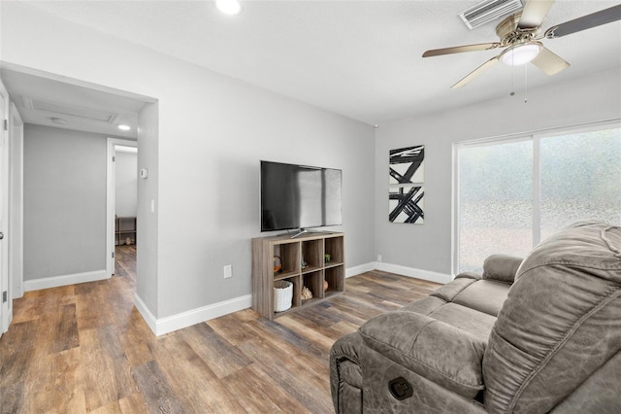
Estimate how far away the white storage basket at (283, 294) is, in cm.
281.8
